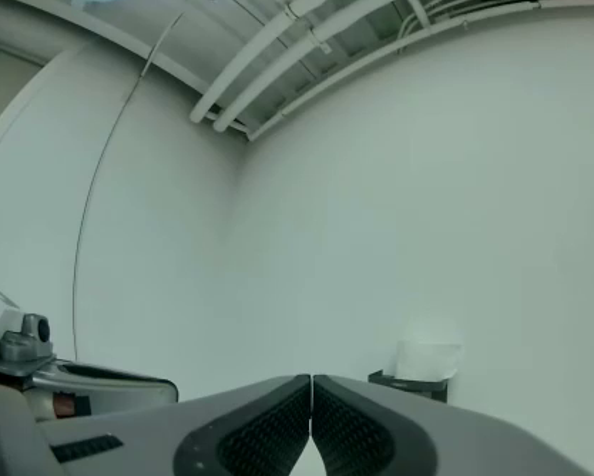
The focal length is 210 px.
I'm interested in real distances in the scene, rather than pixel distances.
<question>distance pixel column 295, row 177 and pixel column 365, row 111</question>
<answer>They're about 0.463 metres apart.</answer>
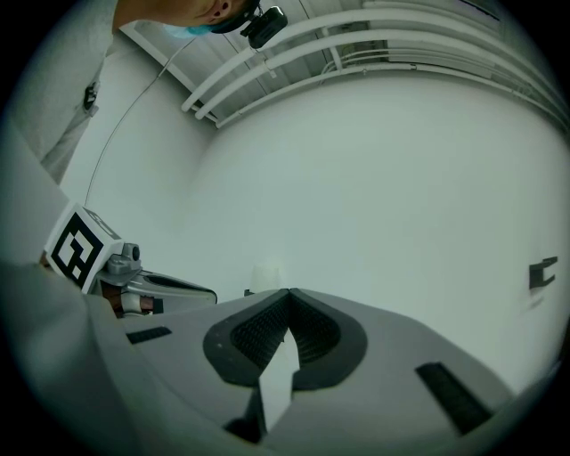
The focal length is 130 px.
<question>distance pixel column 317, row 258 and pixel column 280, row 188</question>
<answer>They're about 0.338 metres apart.</answer>
